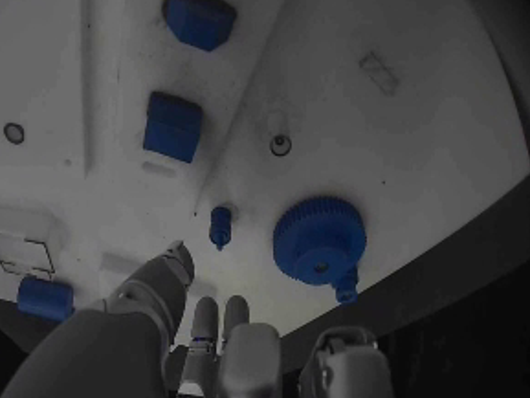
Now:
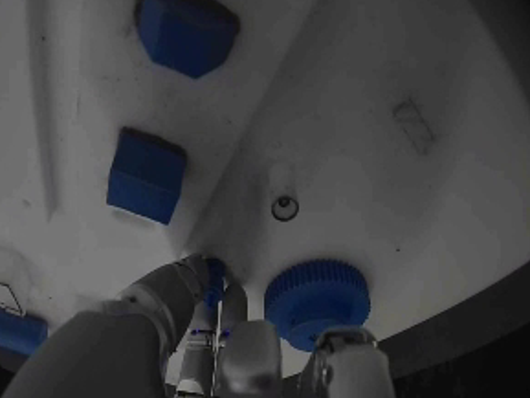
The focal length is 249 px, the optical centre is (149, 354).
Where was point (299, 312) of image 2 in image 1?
[303, 243]
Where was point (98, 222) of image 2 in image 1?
[129, 174]
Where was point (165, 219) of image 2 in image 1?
[189, 158]
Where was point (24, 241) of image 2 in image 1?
[59, 202]
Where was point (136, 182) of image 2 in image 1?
[164, 134]
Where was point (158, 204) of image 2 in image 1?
[181, 151]
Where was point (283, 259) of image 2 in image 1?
[286, 198]
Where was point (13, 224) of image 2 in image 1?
[50, 186]
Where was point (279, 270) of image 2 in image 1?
[283, 209]
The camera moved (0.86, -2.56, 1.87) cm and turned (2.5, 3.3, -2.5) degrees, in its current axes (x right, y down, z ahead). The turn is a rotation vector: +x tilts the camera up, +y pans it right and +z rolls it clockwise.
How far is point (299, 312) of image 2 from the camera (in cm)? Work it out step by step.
Same point in image 1: (303, 243)
Lens distortion: too large to triangulate
Estimated depth ≈ 11.2 cm
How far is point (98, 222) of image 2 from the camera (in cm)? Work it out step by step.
Same point in image 1: (129, 174)
Lens distortion: too large to triangulate
Estimated depth ≈ 10.4 cm
